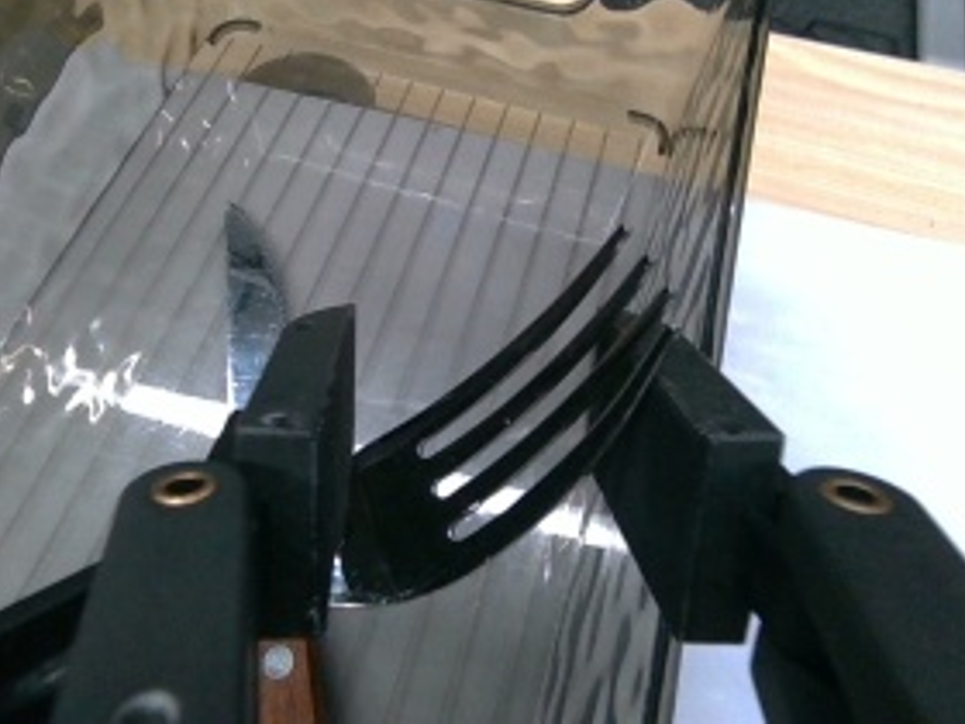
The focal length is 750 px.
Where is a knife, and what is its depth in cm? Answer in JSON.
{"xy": [256, 284], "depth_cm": 19.9}
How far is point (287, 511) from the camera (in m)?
0.074
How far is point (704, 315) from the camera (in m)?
0.092
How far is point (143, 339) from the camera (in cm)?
19.1
